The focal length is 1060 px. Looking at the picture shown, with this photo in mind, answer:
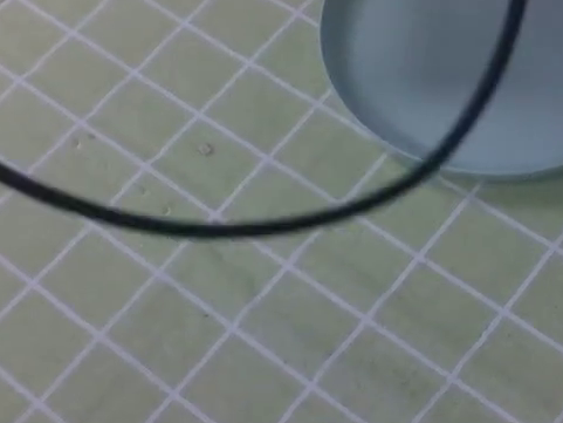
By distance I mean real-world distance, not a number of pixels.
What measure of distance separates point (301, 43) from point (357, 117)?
0.071 meters

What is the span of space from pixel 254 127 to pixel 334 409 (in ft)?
0.522

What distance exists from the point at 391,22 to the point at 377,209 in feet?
0.364

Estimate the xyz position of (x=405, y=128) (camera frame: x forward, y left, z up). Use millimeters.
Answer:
(522, -61, 41)

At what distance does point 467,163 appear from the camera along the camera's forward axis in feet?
1.652

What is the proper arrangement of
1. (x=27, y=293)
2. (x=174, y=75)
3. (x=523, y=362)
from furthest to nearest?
(x=174, y=75) > (x=27, y=293) > (x=523, y=362)

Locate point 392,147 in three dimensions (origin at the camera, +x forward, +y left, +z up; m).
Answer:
(0.503, -0.053, 0.031)

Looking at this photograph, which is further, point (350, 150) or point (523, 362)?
point (350, 150)

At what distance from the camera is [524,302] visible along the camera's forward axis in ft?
1.525

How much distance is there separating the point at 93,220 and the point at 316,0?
0.553 feet

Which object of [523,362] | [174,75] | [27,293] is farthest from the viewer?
[174,75]

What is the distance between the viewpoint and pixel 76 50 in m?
0.597

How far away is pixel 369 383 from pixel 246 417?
56mm

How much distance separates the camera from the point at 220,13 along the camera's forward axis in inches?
23.15

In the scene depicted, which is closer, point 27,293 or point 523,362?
point 523,362

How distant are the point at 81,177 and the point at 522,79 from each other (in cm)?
22.8

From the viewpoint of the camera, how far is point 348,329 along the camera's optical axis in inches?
18.78

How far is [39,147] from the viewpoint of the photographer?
56.8 cm

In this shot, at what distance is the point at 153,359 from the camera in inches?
19.37

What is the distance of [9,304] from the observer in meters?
0.524

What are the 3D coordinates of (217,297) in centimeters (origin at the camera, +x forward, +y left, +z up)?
(50.1, 3.0, -4.0)

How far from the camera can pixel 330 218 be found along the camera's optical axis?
0.508 metres

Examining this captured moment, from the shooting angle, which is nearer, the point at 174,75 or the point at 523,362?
the point at 523,362
